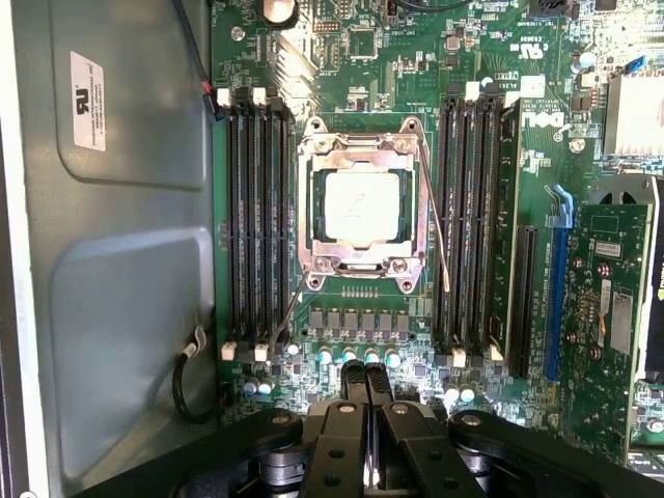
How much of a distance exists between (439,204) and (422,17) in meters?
0.106

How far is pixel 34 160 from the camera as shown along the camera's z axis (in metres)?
0.117

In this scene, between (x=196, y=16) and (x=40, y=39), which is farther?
(x=196, y=16)

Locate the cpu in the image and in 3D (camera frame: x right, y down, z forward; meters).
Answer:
(361, 204), at (0.017, -0.028, 0.235)

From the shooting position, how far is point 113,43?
152 mm

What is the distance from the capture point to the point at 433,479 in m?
0.074

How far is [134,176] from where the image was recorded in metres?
0.168

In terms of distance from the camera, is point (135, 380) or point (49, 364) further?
point (135, 380)

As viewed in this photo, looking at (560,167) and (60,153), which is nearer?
(60,153)

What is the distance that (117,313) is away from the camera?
162 millimetres

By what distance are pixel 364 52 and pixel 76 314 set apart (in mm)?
197

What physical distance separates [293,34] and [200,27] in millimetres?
52

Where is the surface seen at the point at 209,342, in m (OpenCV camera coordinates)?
(-0.076, 0.056, 0.253)

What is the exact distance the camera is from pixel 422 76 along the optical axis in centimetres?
23.1

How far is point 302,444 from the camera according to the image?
9.7 centimetres

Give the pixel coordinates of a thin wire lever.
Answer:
(436,223)

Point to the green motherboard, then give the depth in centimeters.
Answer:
(363, 62), 23.3 centimeters

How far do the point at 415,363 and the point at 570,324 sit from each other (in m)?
0.089

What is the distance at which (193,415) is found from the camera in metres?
0.232

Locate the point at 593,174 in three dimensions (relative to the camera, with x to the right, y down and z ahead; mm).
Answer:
(149, -45, 230)
